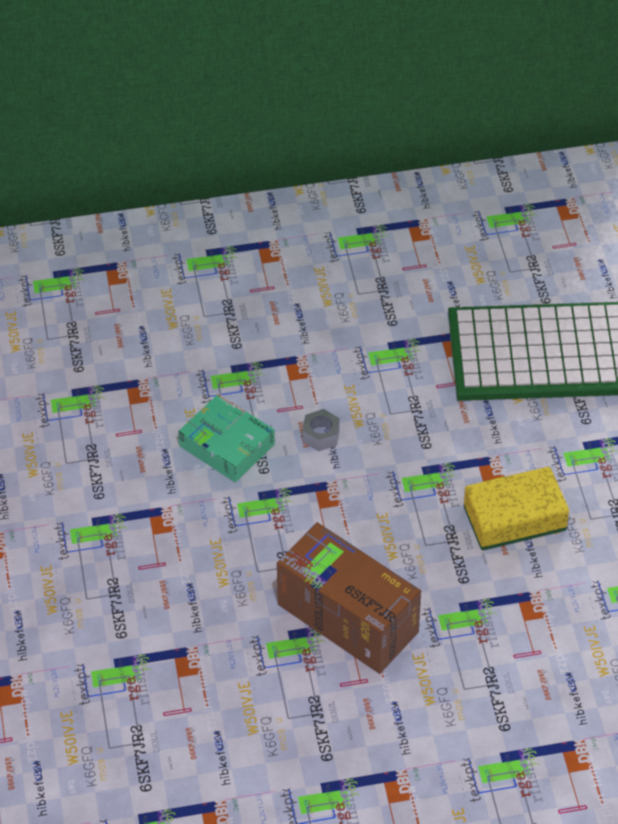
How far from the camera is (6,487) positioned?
8.018 ft

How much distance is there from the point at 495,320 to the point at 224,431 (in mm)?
348

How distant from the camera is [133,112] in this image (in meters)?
2.618

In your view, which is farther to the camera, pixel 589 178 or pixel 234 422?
pixel 589 178

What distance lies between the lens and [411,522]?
2411mm

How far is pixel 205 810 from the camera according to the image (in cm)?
219.8

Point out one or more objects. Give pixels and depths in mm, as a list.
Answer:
- sponge (516,508): 2376 mm

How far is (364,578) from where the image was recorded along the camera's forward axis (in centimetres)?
227.1

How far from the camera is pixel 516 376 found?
2514 millimetres

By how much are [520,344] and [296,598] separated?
0.436 meters

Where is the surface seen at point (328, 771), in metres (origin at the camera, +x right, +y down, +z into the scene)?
(0.019, 0.355, 2.224)

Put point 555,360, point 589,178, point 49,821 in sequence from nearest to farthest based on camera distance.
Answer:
point 49,821, point 555,360, point 589,178

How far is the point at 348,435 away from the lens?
2.485 m

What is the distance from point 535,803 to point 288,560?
346mm

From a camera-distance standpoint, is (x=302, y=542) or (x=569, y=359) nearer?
(x=302, y=542)

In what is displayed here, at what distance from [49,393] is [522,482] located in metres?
0.542

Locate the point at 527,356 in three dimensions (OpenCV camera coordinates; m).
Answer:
(0.246, -0.062, 2.535)

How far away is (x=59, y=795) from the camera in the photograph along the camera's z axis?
2.209 meters
